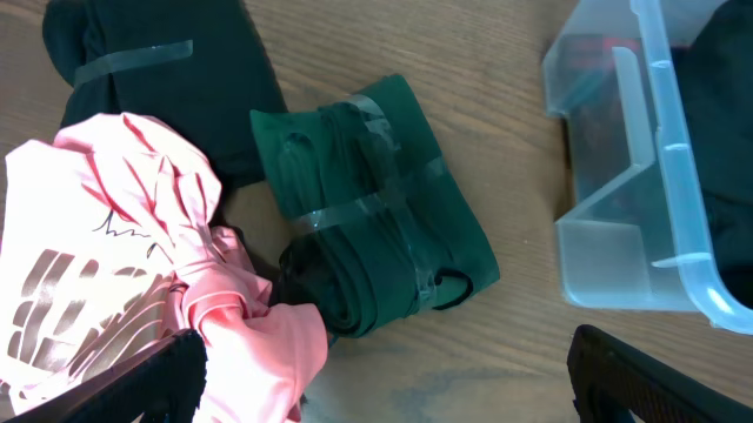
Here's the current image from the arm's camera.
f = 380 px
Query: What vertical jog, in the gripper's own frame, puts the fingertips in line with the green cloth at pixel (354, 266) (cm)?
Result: Down 5.9 centimeters
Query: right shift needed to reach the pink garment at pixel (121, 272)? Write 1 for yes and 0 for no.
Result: 0
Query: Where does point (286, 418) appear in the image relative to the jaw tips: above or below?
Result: Below
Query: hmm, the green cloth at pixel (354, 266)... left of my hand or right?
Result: Left
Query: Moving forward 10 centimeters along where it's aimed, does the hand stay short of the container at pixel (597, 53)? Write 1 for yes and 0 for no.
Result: 1
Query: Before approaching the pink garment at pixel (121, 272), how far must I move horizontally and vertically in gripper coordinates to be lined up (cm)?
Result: Left 15.0 centimeters and down 5.7 centimeters
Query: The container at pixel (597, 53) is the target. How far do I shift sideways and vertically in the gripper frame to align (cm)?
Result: Right 16.0 centimeters and up 5.5 centimeters
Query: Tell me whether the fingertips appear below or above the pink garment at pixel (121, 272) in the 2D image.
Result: Below
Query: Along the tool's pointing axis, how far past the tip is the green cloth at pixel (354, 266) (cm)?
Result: Around 12.3 centimeters
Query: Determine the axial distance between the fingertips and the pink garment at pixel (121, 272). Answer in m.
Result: Around 0.113 meters
